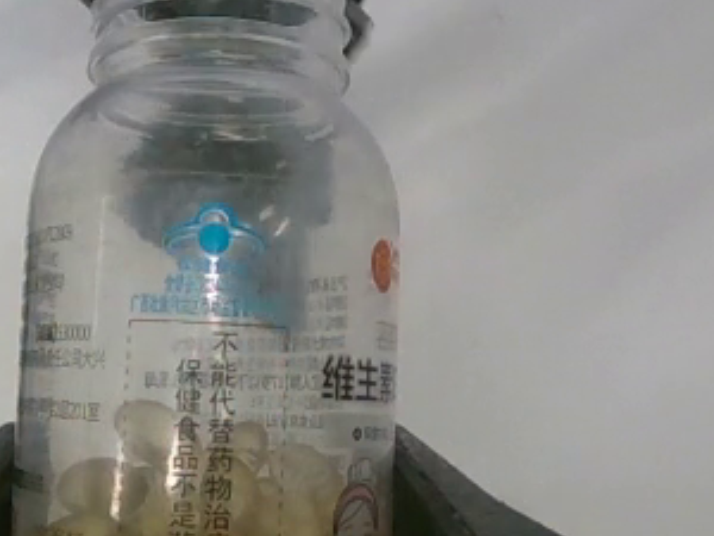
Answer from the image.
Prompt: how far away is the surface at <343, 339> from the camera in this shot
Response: 4 in

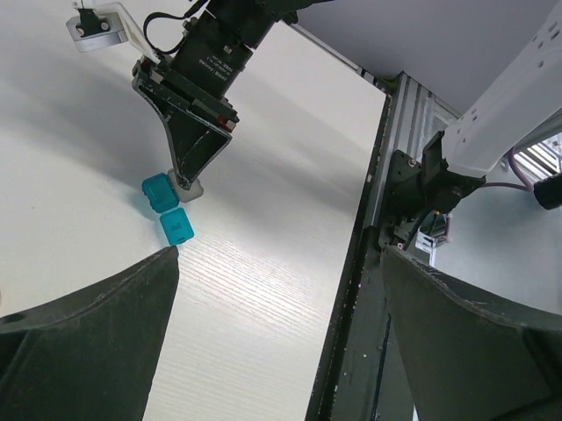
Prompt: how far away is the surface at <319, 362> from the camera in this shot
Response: 16 in

